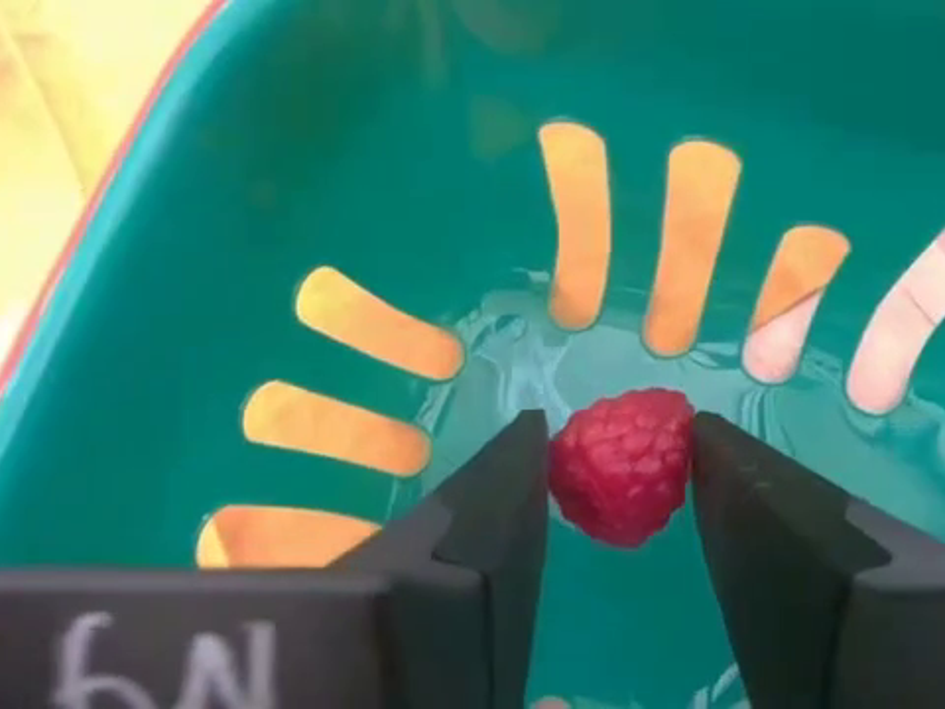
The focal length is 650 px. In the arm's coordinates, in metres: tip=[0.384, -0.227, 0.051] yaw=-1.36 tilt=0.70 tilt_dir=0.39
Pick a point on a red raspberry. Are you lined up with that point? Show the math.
Red raspberry: pixel (621, 461)
Where the gripper would land if lowered straight down: (617, 463)
Error right in the image ≈ 0.001 m
Error up in the image ≈ -0.001 m
Image right, in the arm's axes = (cos(yaw), sin(yaw)) = (cos(-1.36), sin(-1.36)) = (0.209, -0.978)
Image up, in the arm's axes = (-sin(yaw), cos(yaw)) = (0.978, 0.209)
Move = error right × image right + error up × image up = 0.001 × (0.209, -0.978) + (-0.001) × (0.978, 0.209) = (-0.001, -0.001) m
Target = tip + move = (0.384, -0.227) + (-0.001, -0.001) = (0.383, -0.228) m
Distance to move = √((-0.001)² + (-0.001)²) = 0.001 m
Lined up (within 0.02 m)? 0.001 < 0.02, so yes
